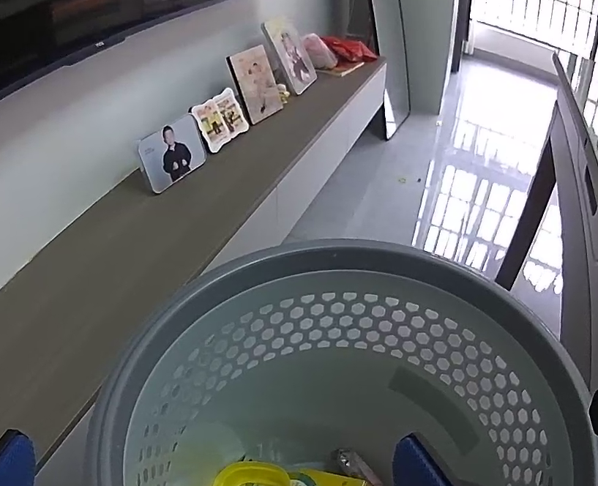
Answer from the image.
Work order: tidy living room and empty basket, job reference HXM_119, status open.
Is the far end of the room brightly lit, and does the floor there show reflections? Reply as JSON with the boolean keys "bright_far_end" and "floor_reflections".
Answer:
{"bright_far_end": true, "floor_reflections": true}
What's the z-distance of pixel [205, 301] from the camera (centimetres)? Answer in a sentence.
Answer:
It's roughly 24.7 centimeters from the lens.
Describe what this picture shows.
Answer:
A basket with holes around its upper side sits in the foreground of a home interior, beside a long low cabinet with framed pictures on top and a shiny tiled floor beyond.
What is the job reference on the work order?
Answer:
HXM_119
does the camera sit more than 400 centimeters from pixel [443, 152]
True or false?
Answer:
False
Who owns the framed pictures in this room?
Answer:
Can't tell from the photo.
What distance separates the grey perforated basket at [361, 288] from the camera (centimetres)? Tell me briefly.
Answer:
29.2 centimeters, roughly.
